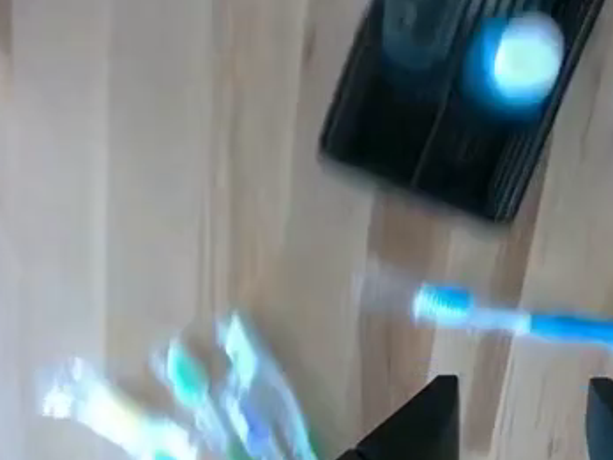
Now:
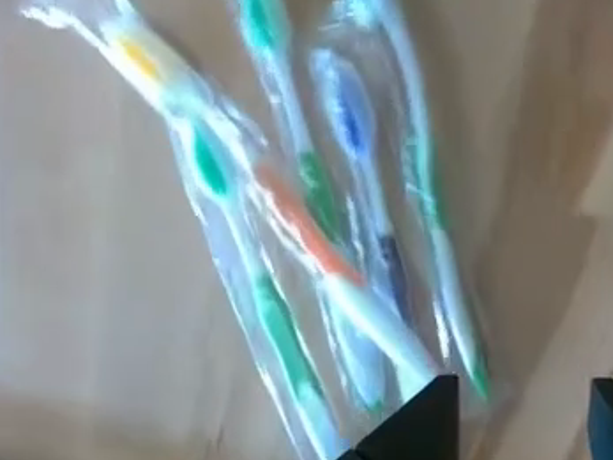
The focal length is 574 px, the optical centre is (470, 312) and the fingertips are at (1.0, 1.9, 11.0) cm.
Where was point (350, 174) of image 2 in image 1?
[259, 455]
